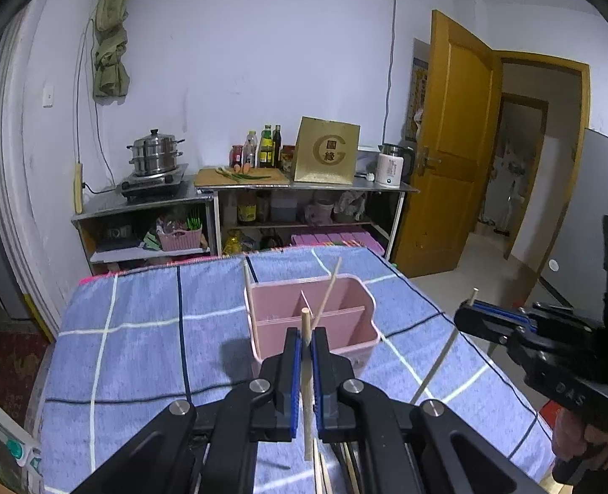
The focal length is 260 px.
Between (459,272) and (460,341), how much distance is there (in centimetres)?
195.4

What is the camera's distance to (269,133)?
1434mm

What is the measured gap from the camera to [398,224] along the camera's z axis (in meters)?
1.585

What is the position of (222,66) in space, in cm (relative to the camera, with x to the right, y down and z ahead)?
(-47.4, -107.2, 119.0)

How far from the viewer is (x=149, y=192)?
102.2 cm

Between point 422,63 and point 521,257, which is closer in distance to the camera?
point 422,63

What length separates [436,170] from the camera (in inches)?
57.48

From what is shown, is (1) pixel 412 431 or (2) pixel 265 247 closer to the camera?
(1) pixel 412 431

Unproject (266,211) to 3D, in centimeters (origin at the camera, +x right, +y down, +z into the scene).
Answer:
(-22.9, -22.2, 156.9)

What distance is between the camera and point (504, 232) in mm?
3196

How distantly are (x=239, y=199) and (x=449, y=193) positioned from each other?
141.2 centimetres

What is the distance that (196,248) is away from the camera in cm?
119.5

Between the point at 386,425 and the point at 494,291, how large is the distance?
7.959 feet

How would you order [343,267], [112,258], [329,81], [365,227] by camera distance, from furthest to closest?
[365,227] → [329,81] → [112,258] → [343,267]

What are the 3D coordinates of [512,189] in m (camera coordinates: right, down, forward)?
(3.242, -0.993, 3.002)

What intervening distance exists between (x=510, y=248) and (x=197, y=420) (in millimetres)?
3493

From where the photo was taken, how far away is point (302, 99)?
142.0cm

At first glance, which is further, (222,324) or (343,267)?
(343,267)

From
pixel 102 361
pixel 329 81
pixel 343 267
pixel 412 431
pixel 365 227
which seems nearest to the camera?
pixel 412 431

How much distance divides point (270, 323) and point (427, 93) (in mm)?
1547

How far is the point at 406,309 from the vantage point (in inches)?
19.37

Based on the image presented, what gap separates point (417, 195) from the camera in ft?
4.920

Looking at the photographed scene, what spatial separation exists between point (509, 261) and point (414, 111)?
2.161 metres
